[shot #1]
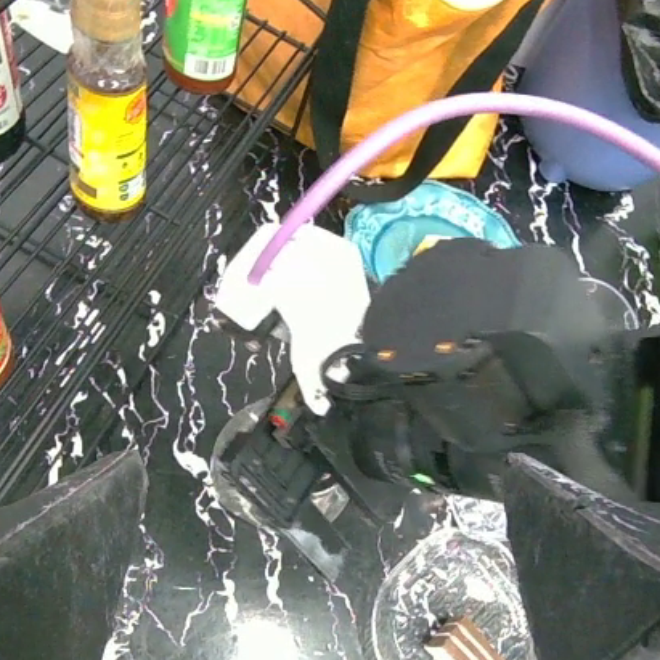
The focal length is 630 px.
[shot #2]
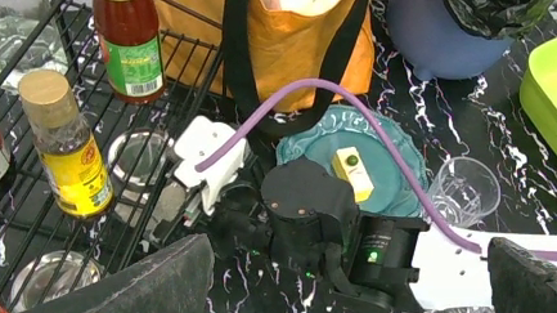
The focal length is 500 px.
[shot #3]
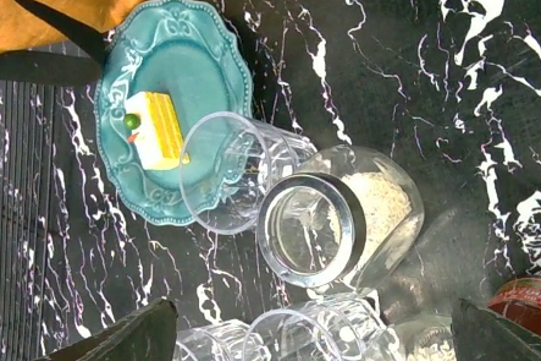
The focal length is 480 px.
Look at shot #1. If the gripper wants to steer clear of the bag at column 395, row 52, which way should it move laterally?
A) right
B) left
B
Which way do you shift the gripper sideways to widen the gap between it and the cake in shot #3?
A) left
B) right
B
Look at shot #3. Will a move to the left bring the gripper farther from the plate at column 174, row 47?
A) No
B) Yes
A
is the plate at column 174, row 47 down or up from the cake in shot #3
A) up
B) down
A
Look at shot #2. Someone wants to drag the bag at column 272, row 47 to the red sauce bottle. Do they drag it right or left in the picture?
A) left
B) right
A
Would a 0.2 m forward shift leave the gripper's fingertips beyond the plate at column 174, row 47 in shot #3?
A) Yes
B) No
B
